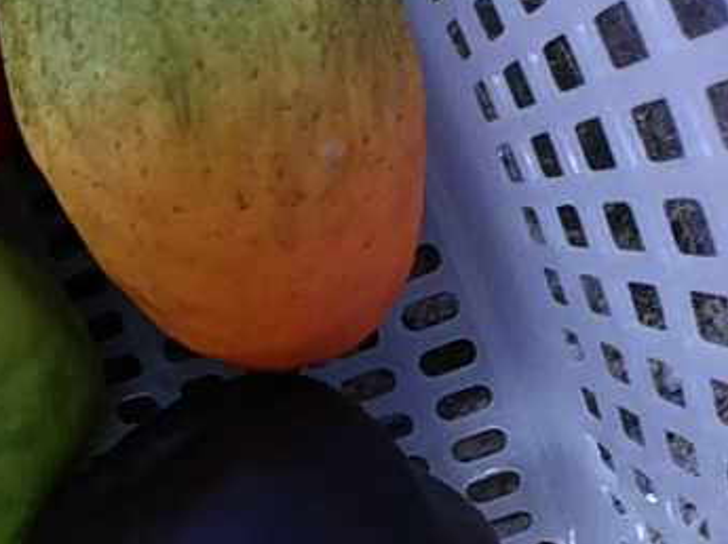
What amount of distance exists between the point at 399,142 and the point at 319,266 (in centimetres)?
1.8

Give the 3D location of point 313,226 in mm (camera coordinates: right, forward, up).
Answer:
(-6, 85, 5)

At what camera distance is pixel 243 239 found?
0.274 ft

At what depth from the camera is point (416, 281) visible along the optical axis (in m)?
0.136

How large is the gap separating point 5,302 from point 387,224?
0.058m

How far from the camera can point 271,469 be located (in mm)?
87

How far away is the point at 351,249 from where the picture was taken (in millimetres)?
90

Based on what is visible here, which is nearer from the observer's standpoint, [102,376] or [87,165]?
[87,165]

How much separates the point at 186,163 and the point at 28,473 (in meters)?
0.058

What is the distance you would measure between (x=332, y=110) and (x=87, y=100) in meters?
0.028

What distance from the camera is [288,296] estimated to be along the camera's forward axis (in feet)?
0.296

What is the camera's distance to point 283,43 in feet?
0.248

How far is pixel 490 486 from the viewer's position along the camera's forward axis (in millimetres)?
143

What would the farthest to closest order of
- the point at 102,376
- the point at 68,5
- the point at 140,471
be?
the point at 102,376 > the point at 140,471 > the point at 68,5

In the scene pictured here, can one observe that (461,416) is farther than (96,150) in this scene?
Yes

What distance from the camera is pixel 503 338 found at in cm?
13.4

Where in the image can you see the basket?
[680, 140]

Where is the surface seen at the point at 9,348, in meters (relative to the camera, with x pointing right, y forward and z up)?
(-0.052, 0.098, -0.012)
